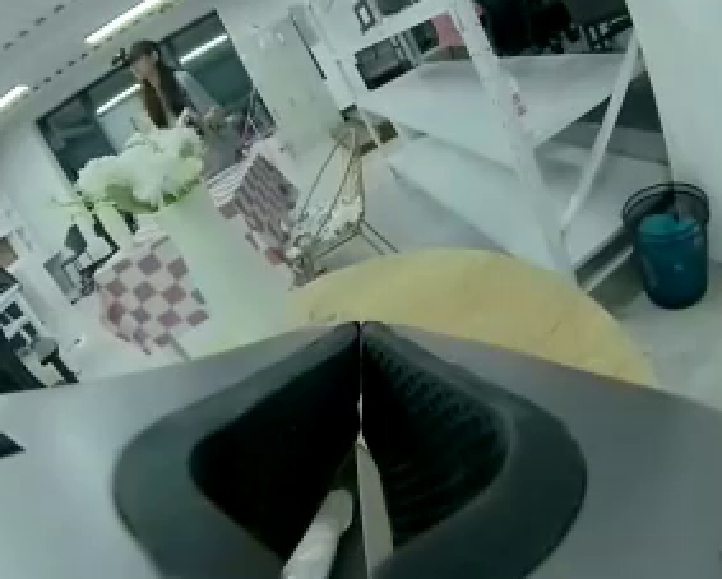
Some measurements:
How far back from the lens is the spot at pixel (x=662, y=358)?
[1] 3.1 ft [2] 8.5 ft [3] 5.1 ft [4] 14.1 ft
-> 1
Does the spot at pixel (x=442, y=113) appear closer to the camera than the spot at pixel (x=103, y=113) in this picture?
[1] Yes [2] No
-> 1
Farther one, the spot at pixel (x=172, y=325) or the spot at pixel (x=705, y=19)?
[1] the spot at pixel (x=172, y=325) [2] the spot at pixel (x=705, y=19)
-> 1
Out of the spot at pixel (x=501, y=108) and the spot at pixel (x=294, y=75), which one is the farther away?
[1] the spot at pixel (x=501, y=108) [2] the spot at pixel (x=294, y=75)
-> 2
